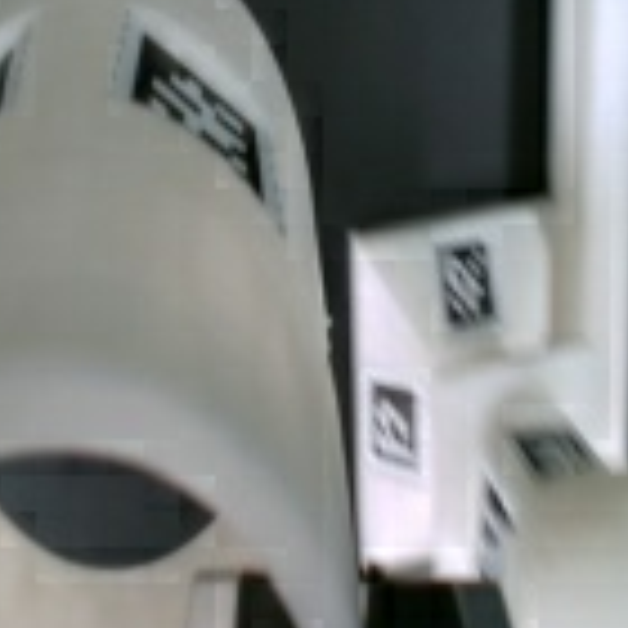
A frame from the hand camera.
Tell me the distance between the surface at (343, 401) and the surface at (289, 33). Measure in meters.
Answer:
0.091
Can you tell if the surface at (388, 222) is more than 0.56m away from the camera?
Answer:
no
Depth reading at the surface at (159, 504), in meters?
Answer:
0.299
